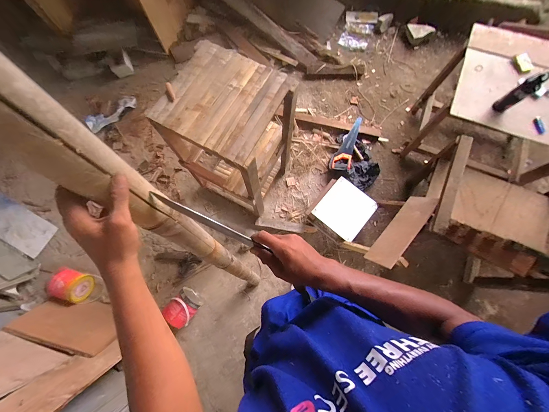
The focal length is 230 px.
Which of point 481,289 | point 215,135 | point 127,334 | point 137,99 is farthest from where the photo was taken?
point 137,99

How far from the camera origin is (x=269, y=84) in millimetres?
878

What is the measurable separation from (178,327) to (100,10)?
7.821ft

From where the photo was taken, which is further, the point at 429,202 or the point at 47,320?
the point at 47,320

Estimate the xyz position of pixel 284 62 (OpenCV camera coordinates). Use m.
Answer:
(0.077, -1.110, 1.788)

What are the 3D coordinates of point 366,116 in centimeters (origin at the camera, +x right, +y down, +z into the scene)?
(69.2, -67.1, 173.1)

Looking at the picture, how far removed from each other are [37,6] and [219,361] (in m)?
2.71

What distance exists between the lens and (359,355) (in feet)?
0.80

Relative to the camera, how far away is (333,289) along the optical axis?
0.38 meters

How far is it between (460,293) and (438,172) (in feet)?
2.64

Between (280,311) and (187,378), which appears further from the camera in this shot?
(280,311)

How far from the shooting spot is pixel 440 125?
59.13 inches

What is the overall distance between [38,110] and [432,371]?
41.6cm

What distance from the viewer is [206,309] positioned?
4.465ft

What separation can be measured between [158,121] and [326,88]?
1.38 metres

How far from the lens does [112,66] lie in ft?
5.64

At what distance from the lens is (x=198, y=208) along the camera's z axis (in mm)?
1507

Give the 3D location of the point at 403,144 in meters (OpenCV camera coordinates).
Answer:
(0.897, -0.428, 1.597)

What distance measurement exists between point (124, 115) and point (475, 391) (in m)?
2.02

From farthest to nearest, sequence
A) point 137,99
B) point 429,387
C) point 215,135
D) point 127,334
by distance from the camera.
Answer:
point 137,99 → point 215,135 → point 127,334 → point 429,387

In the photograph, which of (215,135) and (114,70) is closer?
(215,135)

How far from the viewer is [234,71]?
896 mm

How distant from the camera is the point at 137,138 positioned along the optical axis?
1.63 metres
